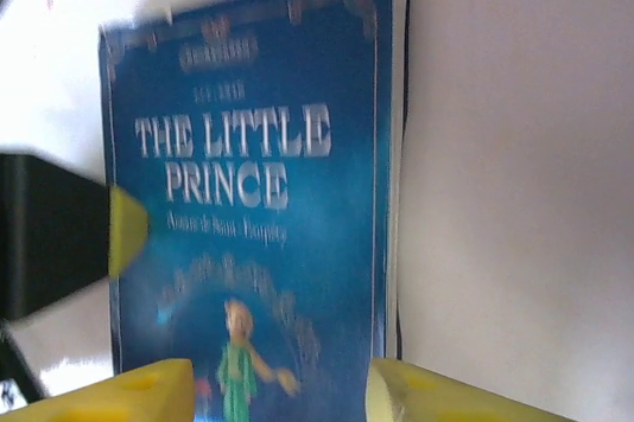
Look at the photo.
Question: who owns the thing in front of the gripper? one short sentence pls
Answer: I can't tell who owns it from the photo.

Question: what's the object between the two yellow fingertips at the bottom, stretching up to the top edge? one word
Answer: book

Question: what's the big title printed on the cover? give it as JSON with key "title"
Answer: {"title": "THE LITTLE PRINCE"}

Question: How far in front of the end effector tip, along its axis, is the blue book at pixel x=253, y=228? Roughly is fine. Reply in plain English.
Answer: Estimated 9 cm.

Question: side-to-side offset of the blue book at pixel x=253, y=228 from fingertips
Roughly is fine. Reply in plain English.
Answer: It's 1 cm left.

